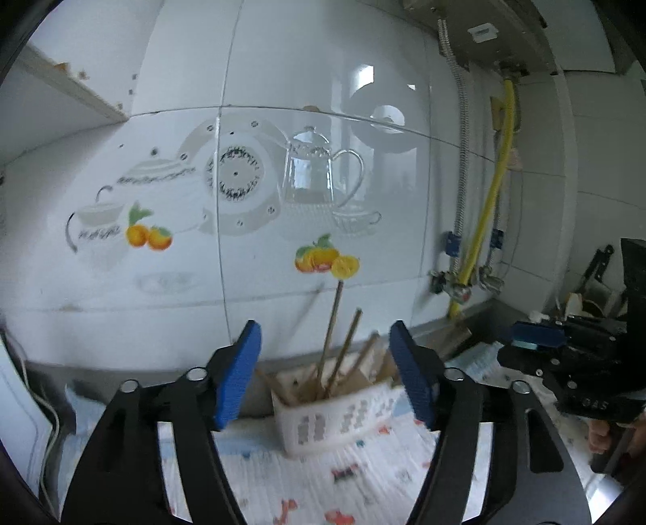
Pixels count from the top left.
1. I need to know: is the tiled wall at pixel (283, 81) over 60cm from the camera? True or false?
False.
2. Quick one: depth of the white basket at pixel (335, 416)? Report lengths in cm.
26.9cm.
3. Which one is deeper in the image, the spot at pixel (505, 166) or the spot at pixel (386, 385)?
The spot at pixel (505, 166).
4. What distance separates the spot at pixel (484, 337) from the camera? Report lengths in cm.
56.9cm.
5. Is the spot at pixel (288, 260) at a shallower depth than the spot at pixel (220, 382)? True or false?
False.
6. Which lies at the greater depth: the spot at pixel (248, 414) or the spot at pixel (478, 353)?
The spot at pixel (478, 353).
